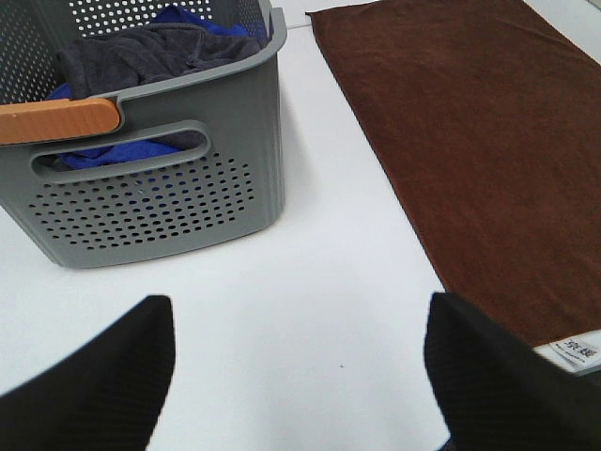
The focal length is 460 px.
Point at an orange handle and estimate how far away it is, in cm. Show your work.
Position in the image: (55, 120)
Opposite edges: (57, 100), (61, 139)
Size in the image = sqrt((61 - 57)**2 + (139 - 100)**2) = 39 px
Actual size ~ 2.5 cm
Distance = focal length * actual size / size in the image = 460 * 2.5 / 39 = 29.5 cm
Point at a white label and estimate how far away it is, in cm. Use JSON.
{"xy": [574, 351], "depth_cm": 35.8}
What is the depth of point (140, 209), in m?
0.371
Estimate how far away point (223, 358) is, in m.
0.371
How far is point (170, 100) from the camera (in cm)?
29.6
